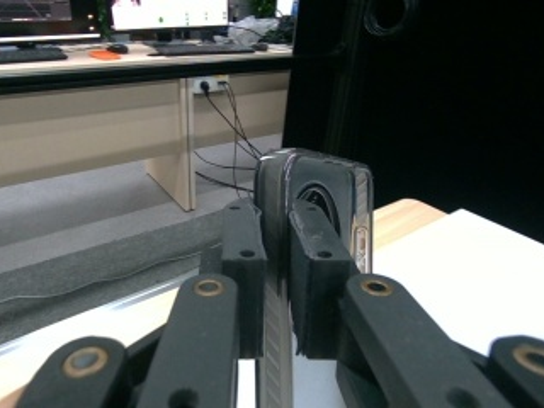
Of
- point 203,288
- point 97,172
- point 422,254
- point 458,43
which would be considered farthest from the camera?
point 97,172

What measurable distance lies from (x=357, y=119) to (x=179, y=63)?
29.46 inches

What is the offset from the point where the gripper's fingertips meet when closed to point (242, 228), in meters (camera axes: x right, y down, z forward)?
(-0.007, -0.001, -0.021)

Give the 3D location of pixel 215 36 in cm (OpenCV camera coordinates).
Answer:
(-30.5, -88.7, 193.1)

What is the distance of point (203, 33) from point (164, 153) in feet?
2.31

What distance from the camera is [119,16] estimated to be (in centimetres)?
162.7

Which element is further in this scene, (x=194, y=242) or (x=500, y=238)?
(x=194, y=242)

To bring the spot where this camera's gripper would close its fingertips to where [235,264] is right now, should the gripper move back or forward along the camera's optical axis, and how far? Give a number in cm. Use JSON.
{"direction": "back", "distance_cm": 3.5}

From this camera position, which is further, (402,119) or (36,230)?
(36,230)

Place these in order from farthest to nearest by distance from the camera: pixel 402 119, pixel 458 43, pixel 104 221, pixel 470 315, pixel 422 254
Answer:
pixel 104 221 > pixel 402 119 > pixel 458 43 > pixel 422 254 > pixel 470 315

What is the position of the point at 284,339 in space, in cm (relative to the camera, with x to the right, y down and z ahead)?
(0.3, 3.6, 10.0)

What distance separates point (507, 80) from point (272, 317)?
47.87 inches

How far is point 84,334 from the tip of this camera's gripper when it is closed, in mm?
374

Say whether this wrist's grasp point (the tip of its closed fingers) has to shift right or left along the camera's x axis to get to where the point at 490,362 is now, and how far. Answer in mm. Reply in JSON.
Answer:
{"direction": "right", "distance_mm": 34}

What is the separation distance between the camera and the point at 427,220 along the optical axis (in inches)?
26.38

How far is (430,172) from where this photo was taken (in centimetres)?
131.7

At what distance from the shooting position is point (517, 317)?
1.483 feet

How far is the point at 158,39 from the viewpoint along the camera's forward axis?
1.81m

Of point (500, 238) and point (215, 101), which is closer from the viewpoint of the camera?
point (500, 238)

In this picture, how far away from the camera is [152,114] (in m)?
1.56

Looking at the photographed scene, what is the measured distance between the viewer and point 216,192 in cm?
207.6

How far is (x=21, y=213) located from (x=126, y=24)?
3.549 ft

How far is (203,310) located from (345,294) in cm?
2.8

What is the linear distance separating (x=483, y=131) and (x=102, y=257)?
1469 millimetres

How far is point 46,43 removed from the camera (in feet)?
5.02

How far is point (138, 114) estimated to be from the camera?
1.52 meters

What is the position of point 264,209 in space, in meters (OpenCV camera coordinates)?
(-0.003, 0.002, 0.112)
